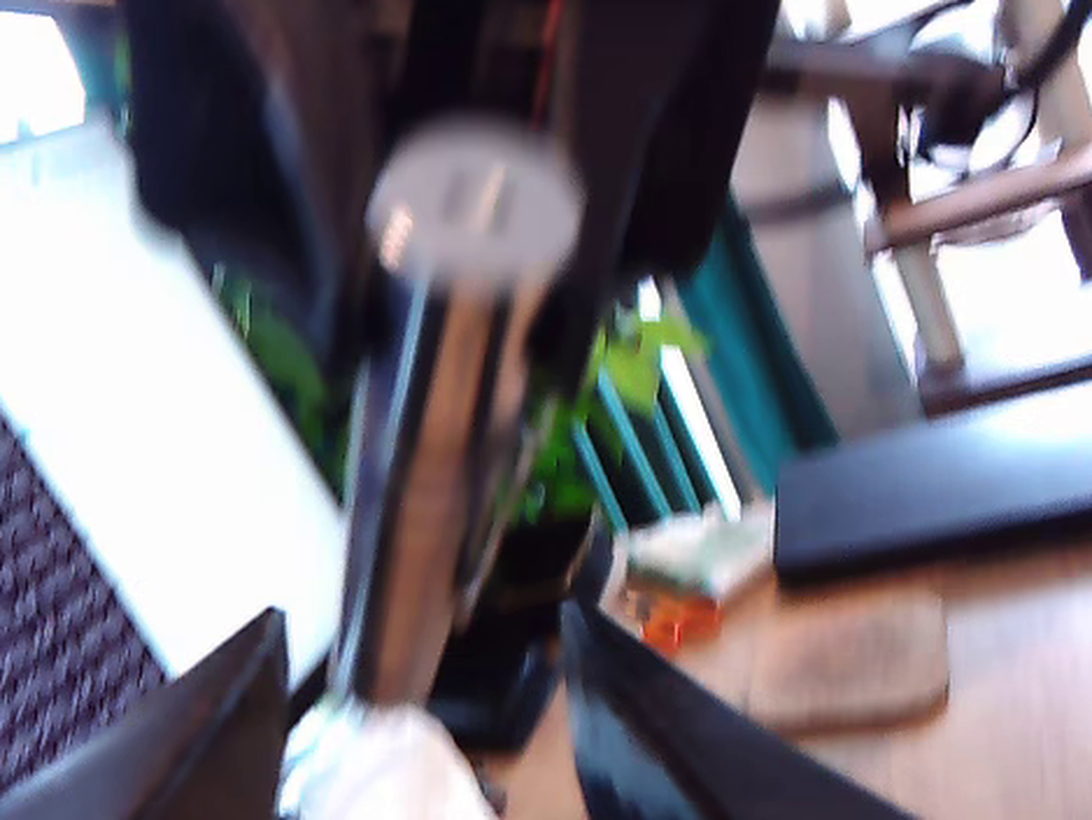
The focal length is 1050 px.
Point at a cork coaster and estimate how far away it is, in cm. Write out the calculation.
Position in the image: (844, 660)
Opposite edges: (753, 670), (946, 652)
Span in the image = sqrt((946 - 753)^2 + (670 - 652)^2) = 194 px
Actual span: about 9.9 cm
Depth = focal length * actual span / span in the image = 1050 * 9.9 / 194 = 53.6 cm
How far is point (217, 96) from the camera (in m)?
0.149
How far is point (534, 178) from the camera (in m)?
0.094
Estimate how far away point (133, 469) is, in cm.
51.6
